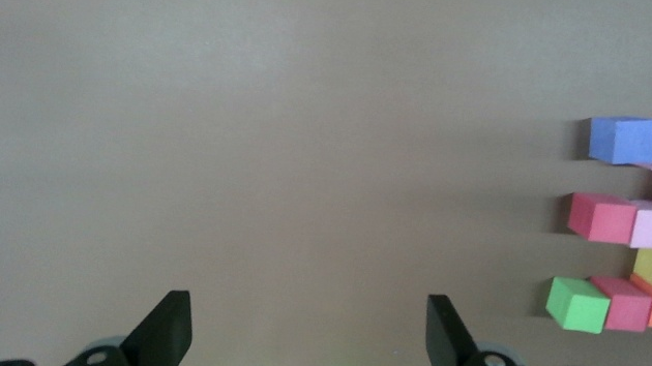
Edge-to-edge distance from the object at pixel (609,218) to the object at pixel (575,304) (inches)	3.3
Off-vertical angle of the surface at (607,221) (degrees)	89
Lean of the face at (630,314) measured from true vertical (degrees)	89
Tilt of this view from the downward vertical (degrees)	15
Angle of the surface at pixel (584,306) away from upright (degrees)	88
